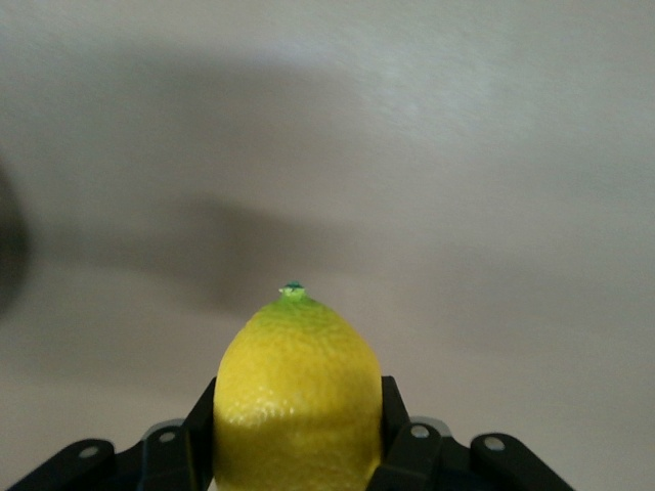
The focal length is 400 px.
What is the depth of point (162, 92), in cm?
23.9
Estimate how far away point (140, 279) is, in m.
0.285
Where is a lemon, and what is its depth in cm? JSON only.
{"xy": [299, 389], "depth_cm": 11.4}
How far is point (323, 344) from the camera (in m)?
0.125
